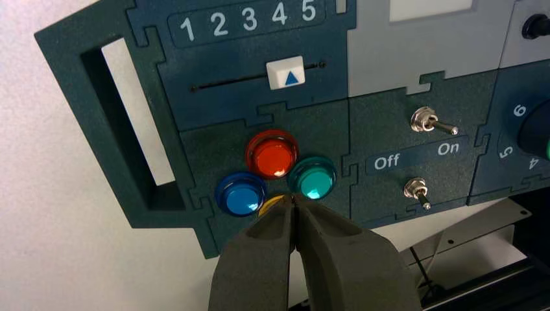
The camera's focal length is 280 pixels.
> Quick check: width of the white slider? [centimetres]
1.8 cm
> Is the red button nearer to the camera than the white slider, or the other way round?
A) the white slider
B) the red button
A)
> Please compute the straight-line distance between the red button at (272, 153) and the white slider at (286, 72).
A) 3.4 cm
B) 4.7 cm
B)
